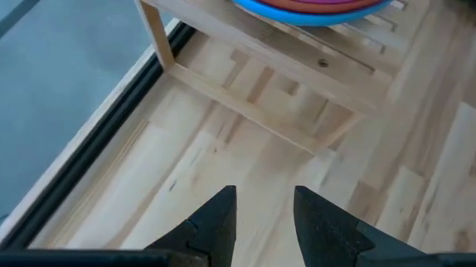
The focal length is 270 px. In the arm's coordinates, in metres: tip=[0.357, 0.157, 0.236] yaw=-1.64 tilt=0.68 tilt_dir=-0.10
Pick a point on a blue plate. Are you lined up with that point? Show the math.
Blue plate: pixel (286, 16)
Spot straight below the gripper: (248, 229)
Error right in the image ≈ 0.021 m
Error up in the image ≈ 0.134 m
Image right, in the arm's axes = (cos(yaw), sin(yaw)) = (cos(-1.64), sin(-1.64)) = (-0.069, -0.998)
Image up, in the arm's axes = (-sin(yaw), cos(yaw)) = (0.998, -0.069)
Move = error right × image right + error up × image up = 0.021 × (-0.069, -0.998) + 0.134 × (0.998, -0.069) = (0.132, -0.030) m
Target = tip + move = (0.357, 0.157) + (0.132, -0.030) = (0.489, 0.127) m
Distance to move = √(0.132² + (-0.030)²) = 0.135 m
Lined up (within 0.02 m)? 0.135 ≥ 0.02, so no
